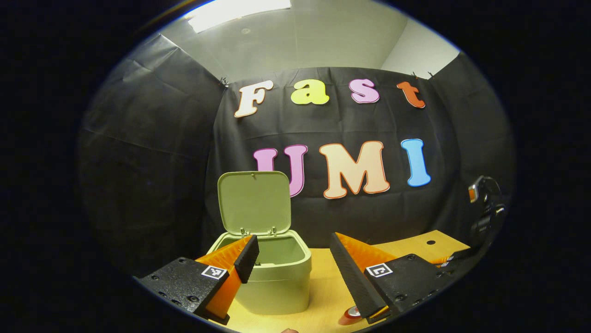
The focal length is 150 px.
Tell me the distance between the camera and the spot at pixel [246, 107]. Reply in plain English. The camera is 84.9 cm from the spot at pixel [246, 107].
Tell me the distance between the camera and the spot at pixel [390, 137]. Reply in plain English. The camera is 65.2 cm from the spot at pixel [390, 137].
Tell me the distance between the camera and the spot at pixel [369, 173]. Reply in plain English. The camera is 66.6 cm from the spot at pixel [369, 173].
Tell me the distance between the camera and the spot at pixel [324, 170]. Reply in plain English. The camera is 71.7 cm from the spot at pixel [324, 170].
Tell me the distance between the camera and the spot at pixel [334, 93]. Reply in plain English. The camera is 75.1 cm from the spot at pixel [334, 93].
Tell me the distance between the camera and the spot at pixel [192, 156]. Reply in plain English. The camera is 67.1 cm from the spot at pixel [192, 156].
